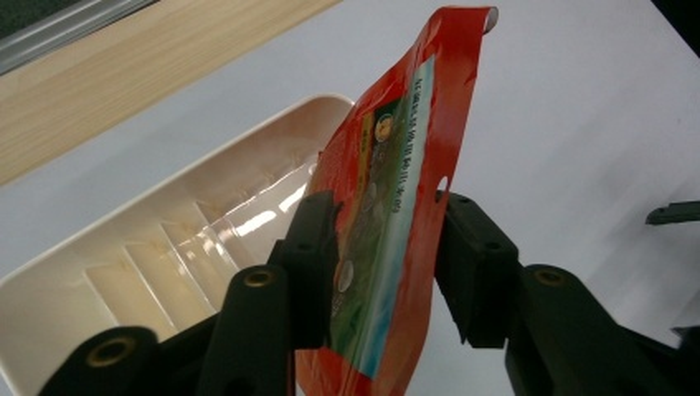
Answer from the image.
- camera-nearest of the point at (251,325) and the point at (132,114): the point at (251,325)
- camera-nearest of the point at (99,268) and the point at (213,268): the point at (99,268)
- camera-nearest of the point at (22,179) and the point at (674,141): the point at (22,179)
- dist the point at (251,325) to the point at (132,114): 12.7 inches
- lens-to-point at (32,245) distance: 10.7 inches
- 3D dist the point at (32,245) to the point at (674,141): 23.3 inches
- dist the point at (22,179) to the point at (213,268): 6.4 inches
